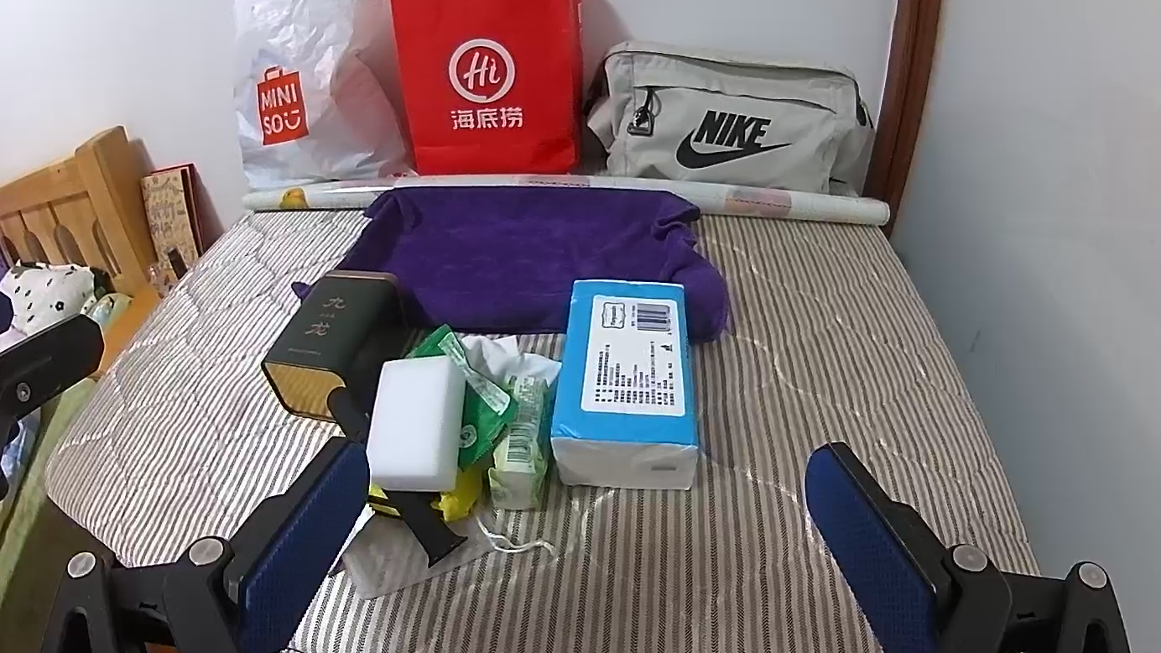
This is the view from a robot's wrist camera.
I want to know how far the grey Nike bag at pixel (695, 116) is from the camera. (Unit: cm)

59.1 cm

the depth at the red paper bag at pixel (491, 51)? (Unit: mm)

579 mm

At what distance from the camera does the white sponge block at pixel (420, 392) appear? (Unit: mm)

297 mm

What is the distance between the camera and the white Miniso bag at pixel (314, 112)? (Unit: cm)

56.5 cm

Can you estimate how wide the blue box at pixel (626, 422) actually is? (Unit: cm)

8.7 cm

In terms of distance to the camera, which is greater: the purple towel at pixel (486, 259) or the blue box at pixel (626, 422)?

The purple towel

